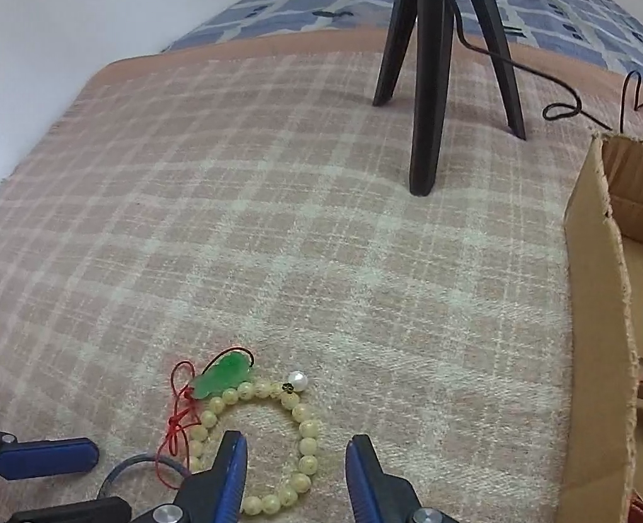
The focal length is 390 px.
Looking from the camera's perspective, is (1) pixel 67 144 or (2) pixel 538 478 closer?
(2) pixel 538 478

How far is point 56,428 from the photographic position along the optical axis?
164 mm

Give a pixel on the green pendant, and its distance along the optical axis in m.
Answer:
[225, 378], 0.166 m

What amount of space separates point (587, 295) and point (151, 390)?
0.679ft

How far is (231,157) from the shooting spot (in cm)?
27.8

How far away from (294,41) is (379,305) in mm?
377

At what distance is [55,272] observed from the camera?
0.240m

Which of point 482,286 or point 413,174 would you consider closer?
point 482,286

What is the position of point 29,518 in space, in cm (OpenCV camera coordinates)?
(-10.8, 8.9, 8.9)

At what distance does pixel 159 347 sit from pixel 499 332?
0.168 meters

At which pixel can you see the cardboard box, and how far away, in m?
(597, 343), 0.116 m

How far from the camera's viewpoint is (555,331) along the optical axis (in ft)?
0.515

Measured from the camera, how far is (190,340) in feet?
0.606

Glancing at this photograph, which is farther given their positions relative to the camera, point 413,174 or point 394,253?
point 413,174

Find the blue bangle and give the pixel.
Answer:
(135, 460)

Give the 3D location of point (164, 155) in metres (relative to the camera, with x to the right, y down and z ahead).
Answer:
(-0.129, -0.094, 0.302)

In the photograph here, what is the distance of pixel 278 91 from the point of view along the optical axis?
0.336 m

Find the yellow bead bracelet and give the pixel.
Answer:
(307, 438)

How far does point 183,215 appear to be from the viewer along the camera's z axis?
24.7cm

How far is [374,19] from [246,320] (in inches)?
19.60

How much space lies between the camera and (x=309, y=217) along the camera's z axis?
0.224m
